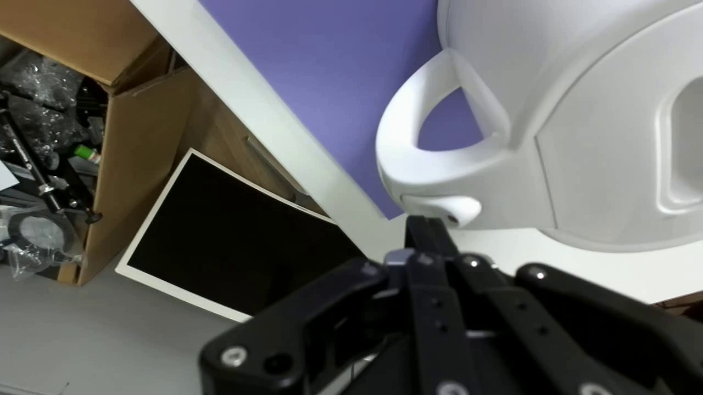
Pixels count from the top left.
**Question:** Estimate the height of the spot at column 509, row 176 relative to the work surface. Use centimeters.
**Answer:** Its height is 17.8 centimeters.

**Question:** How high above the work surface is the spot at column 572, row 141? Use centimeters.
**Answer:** It's 18.1 centimeters up.

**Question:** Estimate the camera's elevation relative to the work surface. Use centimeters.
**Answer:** It's 30.5 centimeters up.

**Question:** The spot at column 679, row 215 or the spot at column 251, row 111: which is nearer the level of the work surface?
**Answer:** It's the spot at column 251, row 111.

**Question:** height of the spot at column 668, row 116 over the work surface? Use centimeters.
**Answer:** It's 18.4 centimeters up.

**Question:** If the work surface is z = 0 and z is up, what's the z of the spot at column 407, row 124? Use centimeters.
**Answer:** It's 10.2 centimeters up.

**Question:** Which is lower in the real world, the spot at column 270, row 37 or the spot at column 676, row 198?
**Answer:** The spot at column 270, row 37 is lower.

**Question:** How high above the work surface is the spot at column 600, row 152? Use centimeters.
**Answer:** Its height is 18.2 centimeters.

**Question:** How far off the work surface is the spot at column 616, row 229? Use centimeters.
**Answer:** It's 18.1 centimeters up.

